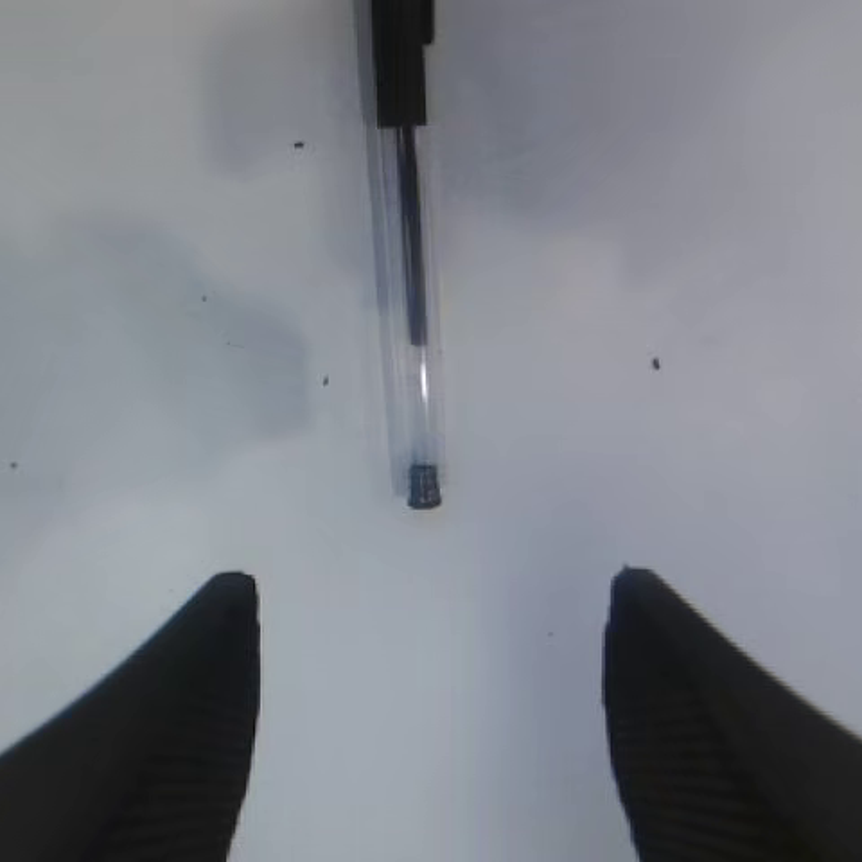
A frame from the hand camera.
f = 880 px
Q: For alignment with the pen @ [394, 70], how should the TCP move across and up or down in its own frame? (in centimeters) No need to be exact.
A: left 1, then up 7
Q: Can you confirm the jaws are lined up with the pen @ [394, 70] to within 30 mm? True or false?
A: False
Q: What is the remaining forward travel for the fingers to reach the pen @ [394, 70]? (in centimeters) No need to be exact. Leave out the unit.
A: 9
